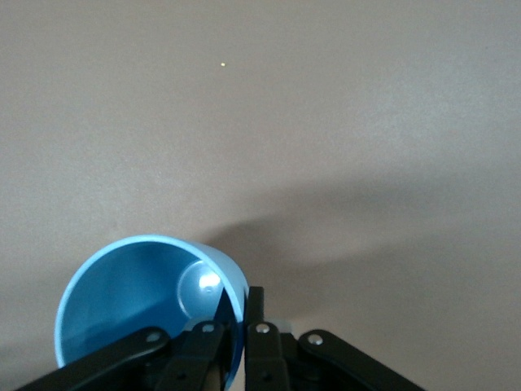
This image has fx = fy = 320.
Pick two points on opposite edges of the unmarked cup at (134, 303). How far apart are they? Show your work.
Real size ≈ 7.5 cm
Edge pixels: (62, 295), (243, 316)
Size in the image = √((243 − 62)² + (316 − 295)²) = 182 px
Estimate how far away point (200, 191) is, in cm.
22.9
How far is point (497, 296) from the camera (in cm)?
24.1
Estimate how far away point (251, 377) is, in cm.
8.9
